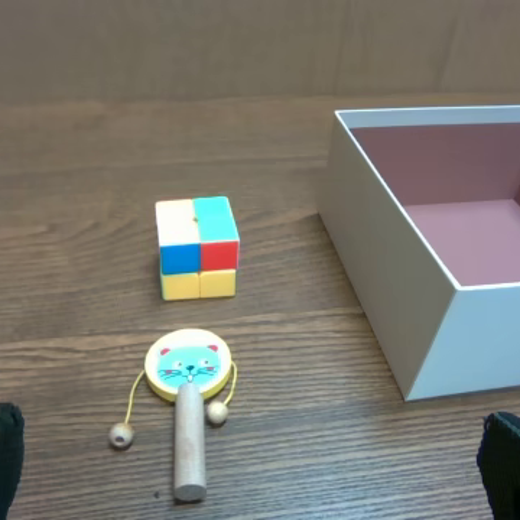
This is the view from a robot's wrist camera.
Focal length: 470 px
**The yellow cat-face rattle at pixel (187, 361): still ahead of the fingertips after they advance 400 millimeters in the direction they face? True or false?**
false

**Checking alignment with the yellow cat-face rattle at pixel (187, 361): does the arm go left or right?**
Should be left.

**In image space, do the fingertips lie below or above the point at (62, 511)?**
In the photo, the fingertips are above the point at (62, 511).

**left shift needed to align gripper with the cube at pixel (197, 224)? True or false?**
true

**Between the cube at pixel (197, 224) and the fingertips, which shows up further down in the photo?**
In the photo, the fingertips appear further down.

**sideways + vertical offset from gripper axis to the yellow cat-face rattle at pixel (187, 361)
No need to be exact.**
Move the gripper 4 centimeters left and 10 centimeters down.

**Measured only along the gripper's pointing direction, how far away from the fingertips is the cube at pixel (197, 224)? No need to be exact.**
The cube at pixel (197, 224) is 21 centimeters ahead.

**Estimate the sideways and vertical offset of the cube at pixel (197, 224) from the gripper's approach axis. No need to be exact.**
The sideways and vertical offset from the gripper's axis to the cube at pixel (197, 224) is 4 centimeters left and 4 centimeters down.

